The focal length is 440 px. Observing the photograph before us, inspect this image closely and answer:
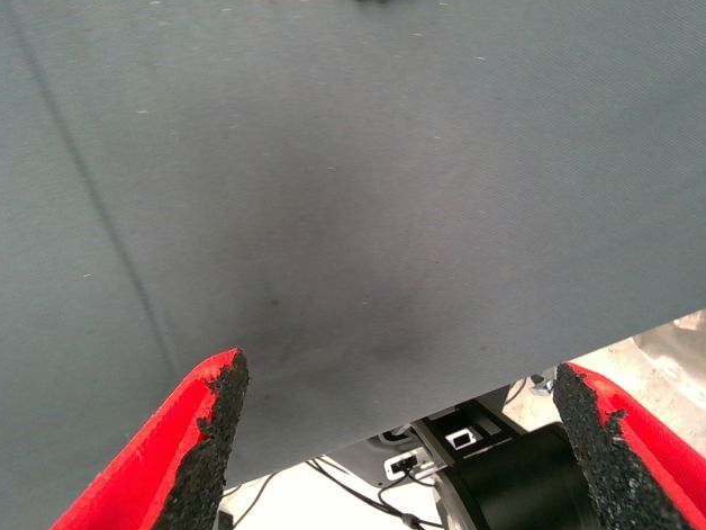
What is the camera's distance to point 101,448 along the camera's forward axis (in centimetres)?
18.3

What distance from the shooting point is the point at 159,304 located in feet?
0.568

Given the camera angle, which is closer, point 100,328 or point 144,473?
point 144,473

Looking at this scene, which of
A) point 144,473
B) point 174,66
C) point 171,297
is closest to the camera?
point 144,473

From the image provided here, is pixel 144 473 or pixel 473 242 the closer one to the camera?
pixel 144 473

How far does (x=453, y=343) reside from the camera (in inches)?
8.26

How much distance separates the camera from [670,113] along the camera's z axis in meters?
0.201

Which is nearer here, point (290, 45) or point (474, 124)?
point (290, 45)

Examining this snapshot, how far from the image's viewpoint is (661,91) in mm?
198

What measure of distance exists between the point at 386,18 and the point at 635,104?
12.3 cm

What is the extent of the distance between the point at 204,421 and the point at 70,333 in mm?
125

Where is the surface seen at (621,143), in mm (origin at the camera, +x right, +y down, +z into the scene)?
(125, -57, 201)

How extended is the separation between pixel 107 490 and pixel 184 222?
120mm

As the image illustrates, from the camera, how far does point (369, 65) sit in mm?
167

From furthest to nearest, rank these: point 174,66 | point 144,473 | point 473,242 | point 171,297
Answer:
1. point 473,242
2. point 171,297
3. point 174,66
4. point 144,473

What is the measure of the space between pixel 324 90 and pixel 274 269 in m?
0.073

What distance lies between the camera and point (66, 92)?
0.147 meters

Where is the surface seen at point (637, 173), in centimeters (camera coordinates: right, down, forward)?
(13.8, -4.4, 20.7)

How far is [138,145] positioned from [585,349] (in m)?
0.230

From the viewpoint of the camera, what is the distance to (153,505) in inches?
2.40

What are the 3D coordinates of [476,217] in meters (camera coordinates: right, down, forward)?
(0.055, -0.021, 0.195)

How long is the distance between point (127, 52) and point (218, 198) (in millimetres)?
56

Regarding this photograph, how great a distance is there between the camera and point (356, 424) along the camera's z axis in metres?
0.210
